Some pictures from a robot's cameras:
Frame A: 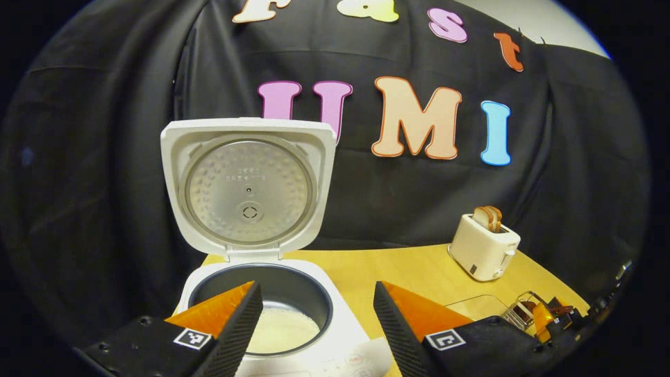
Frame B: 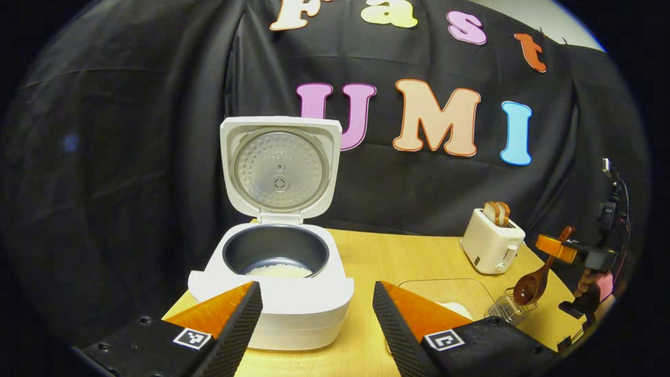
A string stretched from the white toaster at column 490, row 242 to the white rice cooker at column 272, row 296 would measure 21.7 in.
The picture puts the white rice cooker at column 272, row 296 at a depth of 8.6 in.
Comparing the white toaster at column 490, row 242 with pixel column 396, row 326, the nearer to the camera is pixel column 396, row 326.
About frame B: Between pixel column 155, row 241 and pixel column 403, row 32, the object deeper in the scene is pixel column 403, row 32.
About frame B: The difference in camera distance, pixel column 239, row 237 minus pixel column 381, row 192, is -16.7 in.
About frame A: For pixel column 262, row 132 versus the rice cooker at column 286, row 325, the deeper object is the rice cooker at column 286, row 325.
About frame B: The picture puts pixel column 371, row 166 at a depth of 31.1 in.
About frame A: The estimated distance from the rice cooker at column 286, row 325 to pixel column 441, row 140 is 28.4 in.
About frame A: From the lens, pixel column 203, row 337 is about 2.3 in away.
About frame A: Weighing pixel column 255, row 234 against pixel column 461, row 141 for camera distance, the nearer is pixel column 255, row 234.
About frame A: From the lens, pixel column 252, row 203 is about 11.7 in away.
